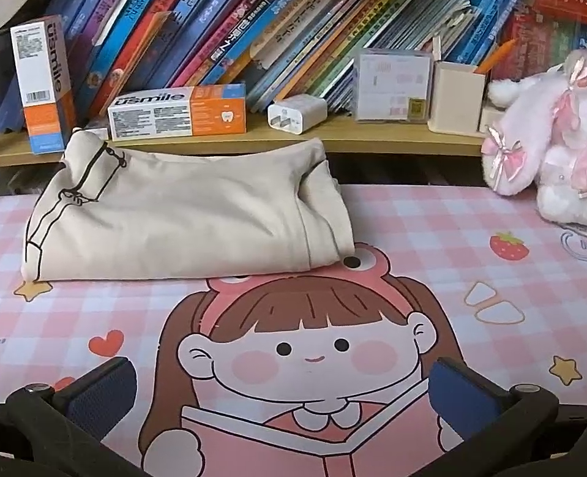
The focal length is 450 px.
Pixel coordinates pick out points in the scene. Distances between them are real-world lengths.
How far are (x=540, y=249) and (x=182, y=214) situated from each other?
1.002ft

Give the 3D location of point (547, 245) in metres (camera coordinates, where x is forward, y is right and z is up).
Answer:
(0.374, 0.233, -0.005)

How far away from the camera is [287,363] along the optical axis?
27.1cm

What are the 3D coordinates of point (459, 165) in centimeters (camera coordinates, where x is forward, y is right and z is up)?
(49.7, 19.0, 8.4)

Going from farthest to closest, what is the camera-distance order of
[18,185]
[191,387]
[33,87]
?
[18,185] → [33,87] → [191,387]

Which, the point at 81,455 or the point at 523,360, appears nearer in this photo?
the point at 81,455

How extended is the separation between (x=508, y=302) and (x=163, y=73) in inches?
16.27

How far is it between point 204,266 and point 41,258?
5.05 inches

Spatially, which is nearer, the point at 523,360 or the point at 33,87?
the point at 523,360

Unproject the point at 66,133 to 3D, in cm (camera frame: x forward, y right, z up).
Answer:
(44.0, -24.3, 11.5)

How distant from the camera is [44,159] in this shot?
0.444 m

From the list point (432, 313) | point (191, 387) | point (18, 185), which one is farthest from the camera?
point (18, 185)

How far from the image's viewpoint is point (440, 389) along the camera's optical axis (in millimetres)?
118

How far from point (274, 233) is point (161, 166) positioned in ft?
0.544

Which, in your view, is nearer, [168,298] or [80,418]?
[80,418]

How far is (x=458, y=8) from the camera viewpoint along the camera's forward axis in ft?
1.430

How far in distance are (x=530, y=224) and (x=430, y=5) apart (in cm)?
25.4

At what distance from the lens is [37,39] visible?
1.200 ft

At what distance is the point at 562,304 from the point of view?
12.17 inches

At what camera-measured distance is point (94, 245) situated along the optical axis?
12.07 inches

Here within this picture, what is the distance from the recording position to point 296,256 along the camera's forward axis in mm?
318

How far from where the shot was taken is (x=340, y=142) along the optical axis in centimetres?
45.4

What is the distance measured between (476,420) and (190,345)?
216 millimetres
